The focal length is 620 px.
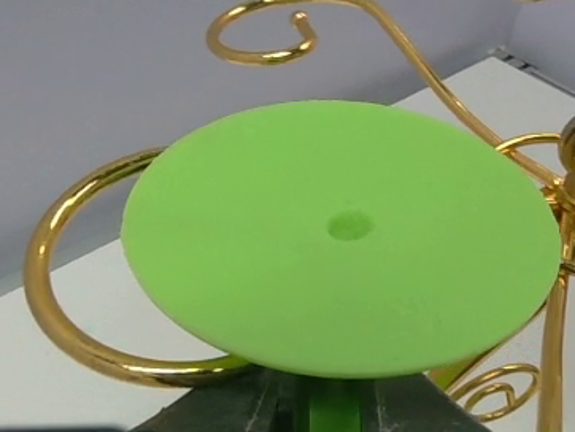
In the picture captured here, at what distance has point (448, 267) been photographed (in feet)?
0.336

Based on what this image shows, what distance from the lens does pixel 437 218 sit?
0.112 meters

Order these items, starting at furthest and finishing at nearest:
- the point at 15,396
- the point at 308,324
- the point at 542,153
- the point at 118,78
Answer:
the point at 542,153 > the point at 118,78 > the point at 15,396 > the point at 308,324

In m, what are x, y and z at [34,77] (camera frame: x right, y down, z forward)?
(-0.189, -0.104, 0.497)

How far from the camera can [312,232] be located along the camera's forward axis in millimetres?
111

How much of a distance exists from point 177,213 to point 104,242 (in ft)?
1.634

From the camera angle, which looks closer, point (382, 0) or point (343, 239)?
point (343, 239)

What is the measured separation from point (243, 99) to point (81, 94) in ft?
0.576

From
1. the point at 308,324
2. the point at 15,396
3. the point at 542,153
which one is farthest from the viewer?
the point at 542,153

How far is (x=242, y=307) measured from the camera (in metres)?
0.098

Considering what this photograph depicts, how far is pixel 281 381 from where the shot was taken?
0.314ft

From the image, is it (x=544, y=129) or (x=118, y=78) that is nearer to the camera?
(x=118, y=78)

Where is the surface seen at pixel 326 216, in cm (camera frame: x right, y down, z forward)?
(0.7, 0.0, 11.4)

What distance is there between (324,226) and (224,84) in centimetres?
53.5

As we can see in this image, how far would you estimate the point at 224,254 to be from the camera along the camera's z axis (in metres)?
0.108

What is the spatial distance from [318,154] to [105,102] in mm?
460

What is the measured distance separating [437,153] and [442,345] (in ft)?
0.162

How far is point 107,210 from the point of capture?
2.010 feet

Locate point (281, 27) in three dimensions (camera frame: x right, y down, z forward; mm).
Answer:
(-4, -186, 632)

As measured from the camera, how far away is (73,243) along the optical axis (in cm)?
58.9

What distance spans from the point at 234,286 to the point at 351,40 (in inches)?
25.62

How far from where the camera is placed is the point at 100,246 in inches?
23.10
